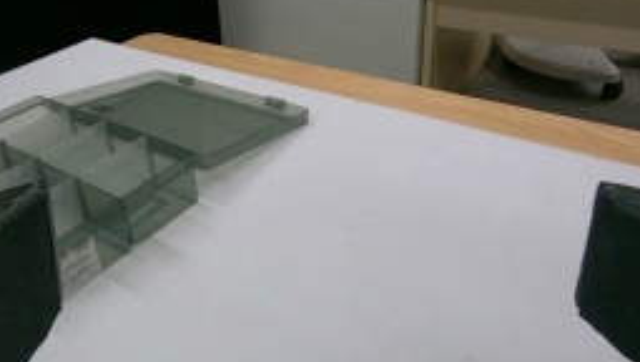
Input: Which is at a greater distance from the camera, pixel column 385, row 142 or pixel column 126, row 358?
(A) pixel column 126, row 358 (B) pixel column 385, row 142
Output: B
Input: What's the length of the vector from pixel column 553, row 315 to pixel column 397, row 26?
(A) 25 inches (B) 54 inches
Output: B
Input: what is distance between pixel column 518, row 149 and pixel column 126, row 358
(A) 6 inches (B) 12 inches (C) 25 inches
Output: B
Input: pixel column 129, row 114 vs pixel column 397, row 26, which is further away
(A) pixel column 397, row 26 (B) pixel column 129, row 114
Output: A
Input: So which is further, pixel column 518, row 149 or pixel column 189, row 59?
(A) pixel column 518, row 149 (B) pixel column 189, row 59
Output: B
